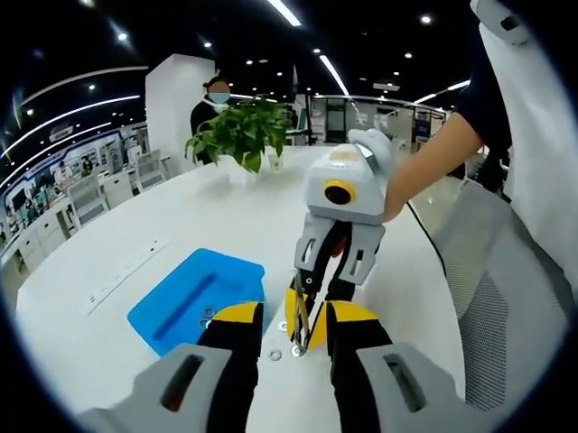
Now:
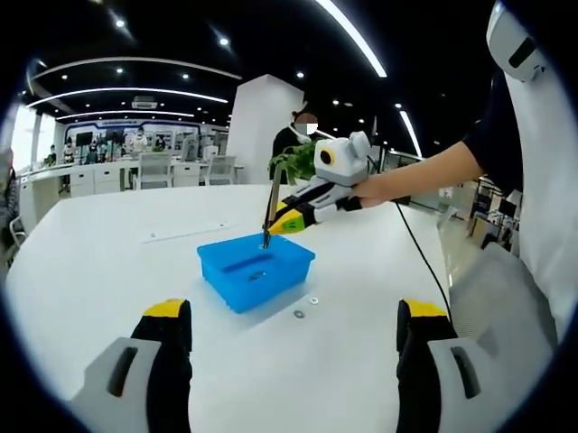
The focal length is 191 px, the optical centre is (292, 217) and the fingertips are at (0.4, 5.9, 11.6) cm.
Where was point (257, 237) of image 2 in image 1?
[192, 260]
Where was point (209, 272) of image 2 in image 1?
[149, 341]
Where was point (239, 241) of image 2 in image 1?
[171, 278]
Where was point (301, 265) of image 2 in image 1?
[252, 286]
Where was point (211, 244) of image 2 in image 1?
[141, 302]
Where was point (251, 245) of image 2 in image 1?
[184, 277]
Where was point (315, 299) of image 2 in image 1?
[285, 323]
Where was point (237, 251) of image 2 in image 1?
[171, 294]
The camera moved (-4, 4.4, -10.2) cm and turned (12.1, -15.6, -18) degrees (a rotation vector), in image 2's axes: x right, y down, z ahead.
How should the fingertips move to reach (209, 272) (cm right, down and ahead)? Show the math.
Match in image 1: (149, 341)
Lens distortion: too large to triangulate
Depth ~ 25.1 cm
Right of the camera ~ -12.1 cm
Down from the camera ~ 8.0 cm
Offset = (right, down, depth) - fingertips = (-12.1, 8.0, 25.1) - (0.4, 5.9, 11.6) = (-12.5, 2.1, 13.5) cm
Would closing now pinch that exact spot? no
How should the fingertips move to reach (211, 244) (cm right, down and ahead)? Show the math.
Match in image 1: (141, 302)
Lens distortion: too large to triangulate
Depth ~ 29.3 cm
Right of the camera ~ -13.4 cm
Down from the camera ~ 4.5 cm
Offset = (right, down, depth) - fingertips = (-13.4, 4.5, 29.3) - (0.4, 5.9, 11.6) = (-13.8, -1.4, 17.7) cm
Would closing now pinch that exact spot? no
